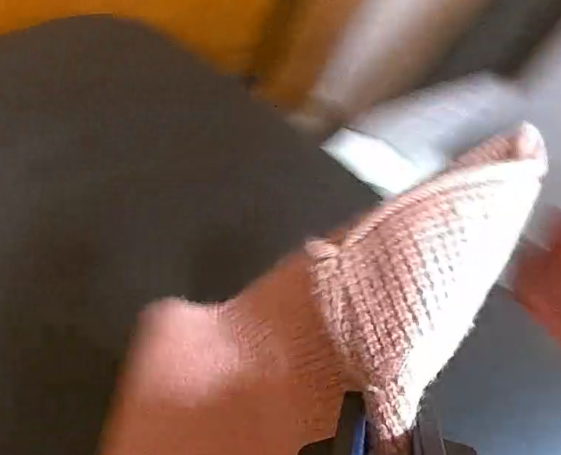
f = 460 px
Which would the camera see as farther away: the point at <412, 15> or the point at <471, 412>? point at <412, 15>
How far is the point at <100, 389> from me, looking through this camera in cm? Round it. Leave out the unit. 21
Work out how far the point at <259, 13> is from the point at <92, 391>. Answer in cm. Round it. Leave out the unit. 82
How far is the point at <412, 15> away from the point at <471, 412> in cm? Round it. Leave out the unit. 108
